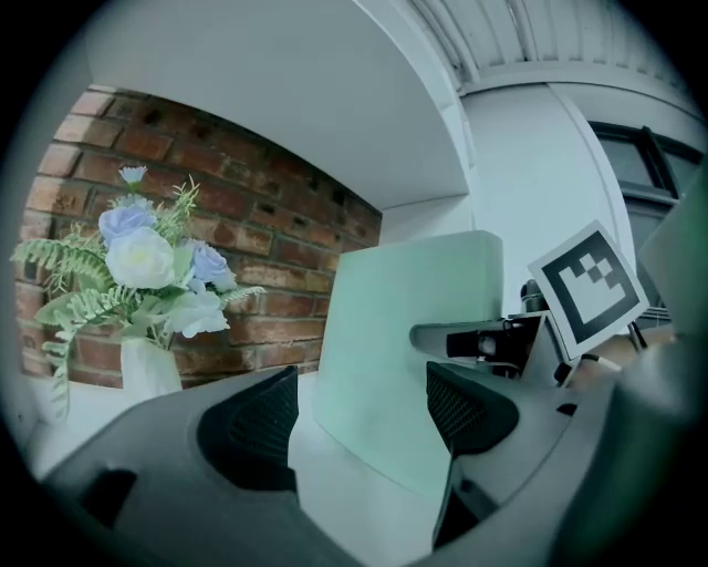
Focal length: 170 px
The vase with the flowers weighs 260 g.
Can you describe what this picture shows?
A gripper with dark finger pads reaches towards a pale green object on a white shelf, with a vase of blue and white flowers in front of a brick wall on the left and a black-and-white square marker on the right.
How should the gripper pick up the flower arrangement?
gently, by the vase
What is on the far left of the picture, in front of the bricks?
a vase of flowers
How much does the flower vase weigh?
260 g
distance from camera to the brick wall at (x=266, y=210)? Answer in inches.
11.6
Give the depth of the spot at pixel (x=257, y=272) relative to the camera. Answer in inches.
11.7
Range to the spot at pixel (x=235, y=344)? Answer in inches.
10.6
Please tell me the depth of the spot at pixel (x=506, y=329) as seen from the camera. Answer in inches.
3.6
